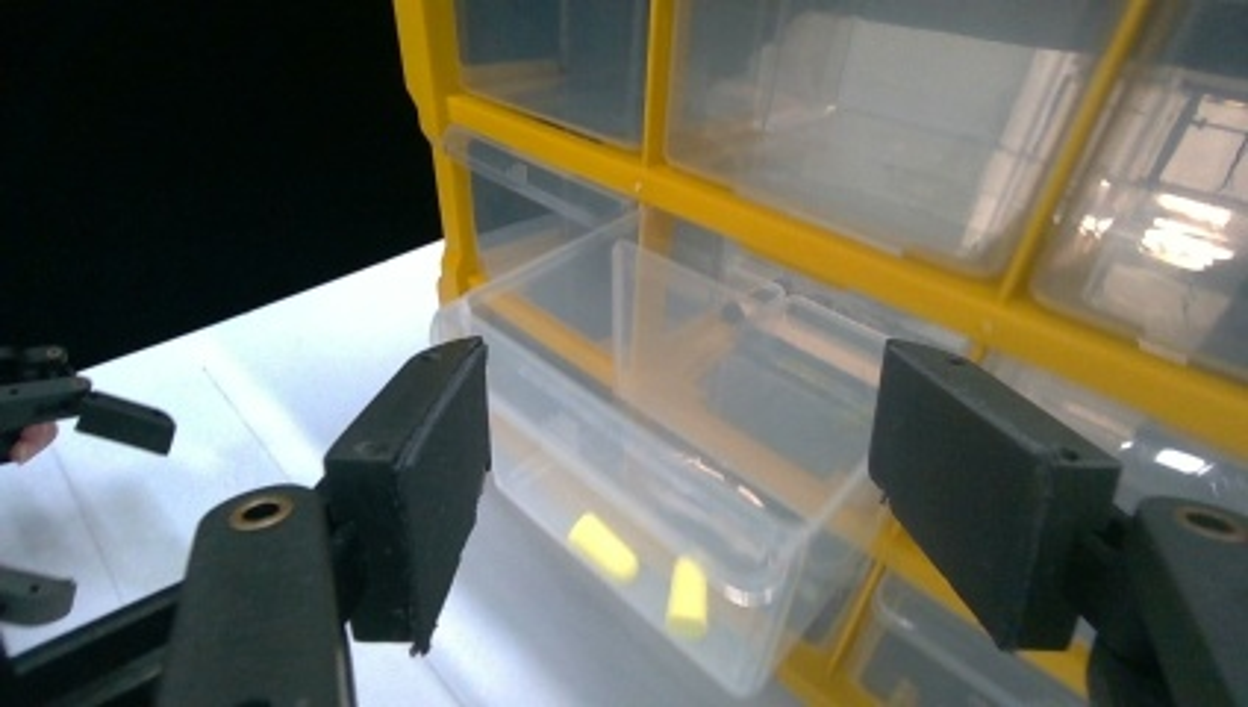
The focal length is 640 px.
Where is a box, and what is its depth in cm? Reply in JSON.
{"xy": [872, 113], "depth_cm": 17.3}
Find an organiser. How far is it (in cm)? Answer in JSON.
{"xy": [1146, 266], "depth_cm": 14.5}
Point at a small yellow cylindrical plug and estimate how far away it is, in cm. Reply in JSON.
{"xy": [596, 540], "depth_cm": 19.4}
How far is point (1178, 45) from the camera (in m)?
0.13
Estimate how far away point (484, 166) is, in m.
0.28
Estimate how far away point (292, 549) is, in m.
0.06
